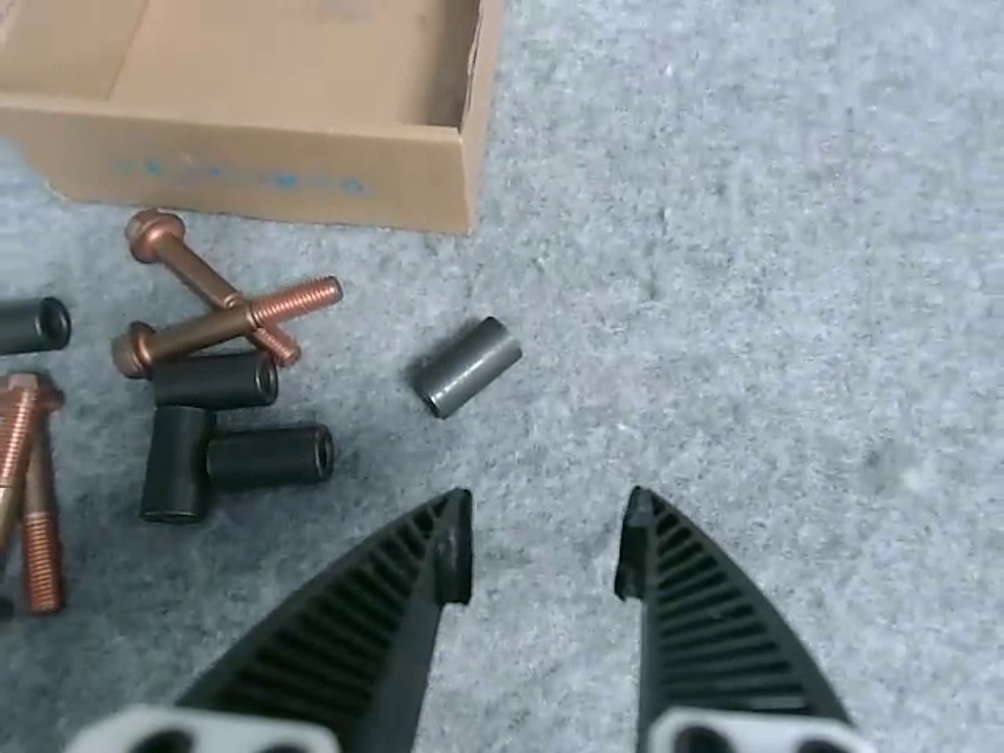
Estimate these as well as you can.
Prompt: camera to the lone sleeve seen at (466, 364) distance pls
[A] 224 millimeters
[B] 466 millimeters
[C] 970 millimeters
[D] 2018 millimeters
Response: A

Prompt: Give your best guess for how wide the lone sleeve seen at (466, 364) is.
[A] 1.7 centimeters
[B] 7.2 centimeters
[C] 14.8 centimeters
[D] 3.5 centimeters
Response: A

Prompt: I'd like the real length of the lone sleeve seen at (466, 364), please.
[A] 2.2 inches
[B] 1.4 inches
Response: B

